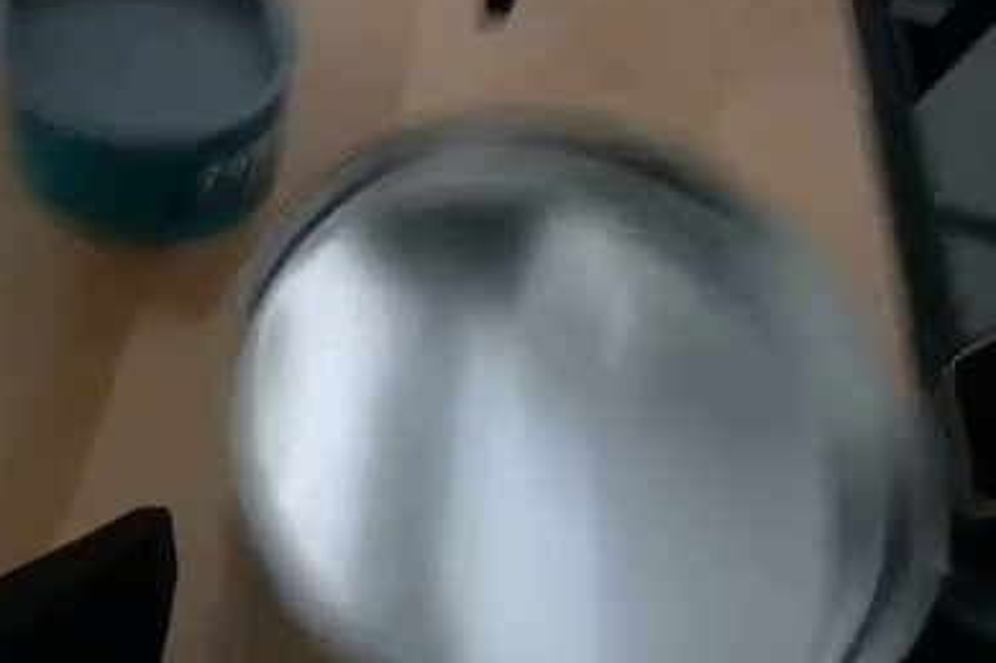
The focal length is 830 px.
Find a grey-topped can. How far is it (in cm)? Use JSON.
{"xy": [149, 34], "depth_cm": 19.3}
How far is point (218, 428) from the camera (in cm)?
17.9
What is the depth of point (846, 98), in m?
0.292
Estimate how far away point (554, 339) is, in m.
0.090
